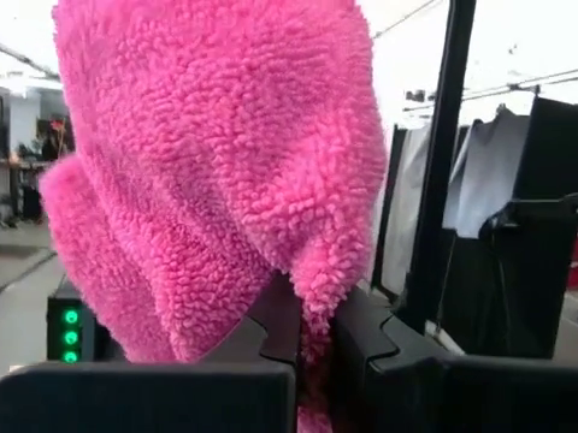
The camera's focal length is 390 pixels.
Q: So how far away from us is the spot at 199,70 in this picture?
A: 0.105 metres
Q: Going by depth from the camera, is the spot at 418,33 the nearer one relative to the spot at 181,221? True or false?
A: false
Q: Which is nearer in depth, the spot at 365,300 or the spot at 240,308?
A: the spot at 365,300
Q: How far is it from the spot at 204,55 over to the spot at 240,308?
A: 0.070 metres
